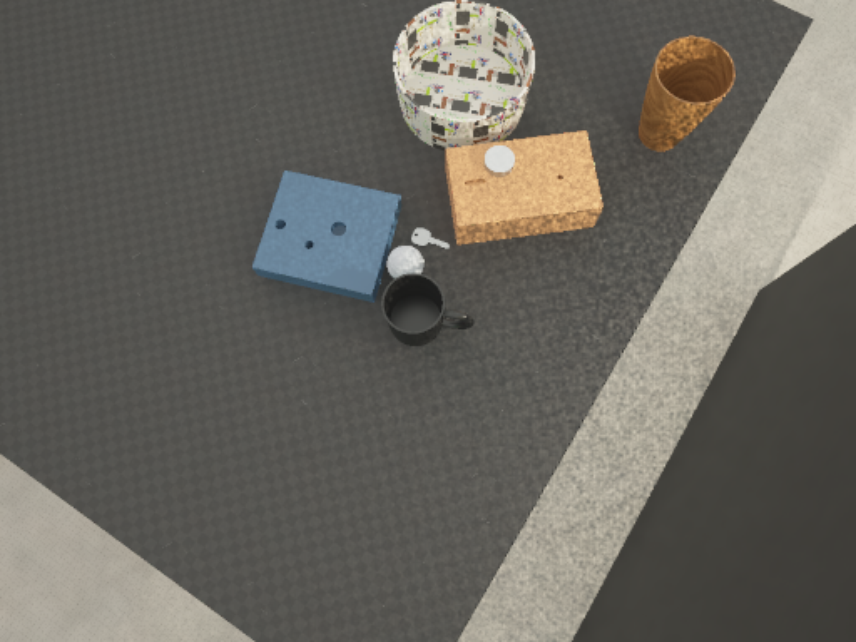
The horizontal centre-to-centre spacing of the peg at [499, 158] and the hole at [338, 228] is 21.6 centimetres.
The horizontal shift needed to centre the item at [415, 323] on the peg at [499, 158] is 21.4 centimetres.
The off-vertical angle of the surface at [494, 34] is 3 degrees.
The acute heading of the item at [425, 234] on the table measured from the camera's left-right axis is 23 degrees.
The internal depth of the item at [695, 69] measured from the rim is 13.2 centimetres.
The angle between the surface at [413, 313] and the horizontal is 0 degrees.
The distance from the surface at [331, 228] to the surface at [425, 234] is 12.1 centimetres.
